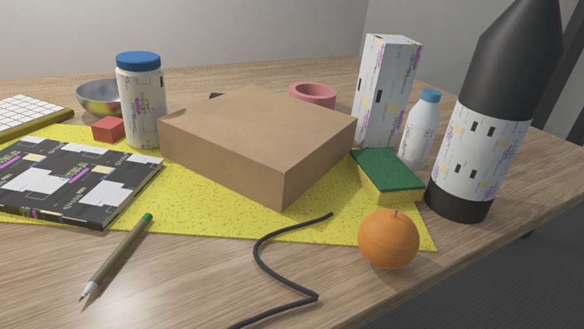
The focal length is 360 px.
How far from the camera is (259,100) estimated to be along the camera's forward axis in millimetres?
630

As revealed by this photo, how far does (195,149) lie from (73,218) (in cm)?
17.3

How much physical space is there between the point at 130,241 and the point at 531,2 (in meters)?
0.50

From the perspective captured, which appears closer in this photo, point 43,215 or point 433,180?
point 43,215

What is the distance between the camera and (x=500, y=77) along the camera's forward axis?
394 mm

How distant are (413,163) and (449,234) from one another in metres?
0.16

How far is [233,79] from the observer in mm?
919

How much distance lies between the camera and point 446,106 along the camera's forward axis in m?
0.89

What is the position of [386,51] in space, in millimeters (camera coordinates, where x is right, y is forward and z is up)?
(148, 560, 177)

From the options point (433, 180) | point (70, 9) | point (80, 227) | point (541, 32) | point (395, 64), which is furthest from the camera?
point (70, 9)

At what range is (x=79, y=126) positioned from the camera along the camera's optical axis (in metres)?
0.62

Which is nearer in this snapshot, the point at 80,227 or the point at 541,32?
the point at 541,32

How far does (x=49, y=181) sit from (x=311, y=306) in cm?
37.1

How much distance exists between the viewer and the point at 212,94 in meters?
0.78

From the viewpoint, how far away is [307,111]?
60.4 centimetres

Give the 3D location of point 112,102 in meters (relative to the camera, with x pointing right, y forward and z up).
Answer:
(-0.304, 0.603, 0.104)

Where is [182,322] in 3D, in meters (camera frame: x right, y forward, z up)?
(-0.100, 0.326, -0.145)

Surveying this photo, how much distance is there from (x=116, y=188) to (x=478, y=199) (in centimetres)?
47.3

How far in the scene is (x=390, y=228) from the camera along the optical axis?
0.37 metres

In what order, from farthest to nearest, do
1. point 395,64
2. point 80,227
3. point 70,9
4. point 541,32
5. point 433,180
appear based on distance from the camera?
point 70,9, point 395,64, point 433,180, point 80,227, point 541,32

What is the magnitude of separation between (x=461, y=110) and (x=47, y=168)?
55.2 centimetres

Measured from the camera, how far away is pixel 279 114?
0.58 metres

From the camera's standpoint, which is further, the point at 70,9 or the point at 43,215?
the point at 70,9
